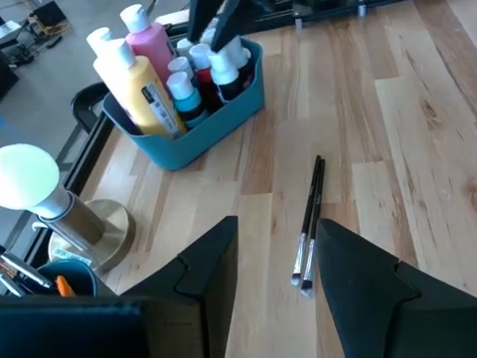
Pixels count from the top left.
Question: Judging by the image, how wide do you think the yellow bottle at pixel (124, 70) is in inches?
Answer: 2.0

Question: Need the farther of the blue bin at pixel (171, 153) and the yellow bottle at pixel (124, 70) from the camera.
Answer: blue bin

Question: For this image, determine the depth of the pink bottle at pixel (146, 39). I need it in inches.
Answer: 14.7

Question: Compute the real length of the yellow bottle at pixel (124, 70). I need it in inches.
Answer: 4.9

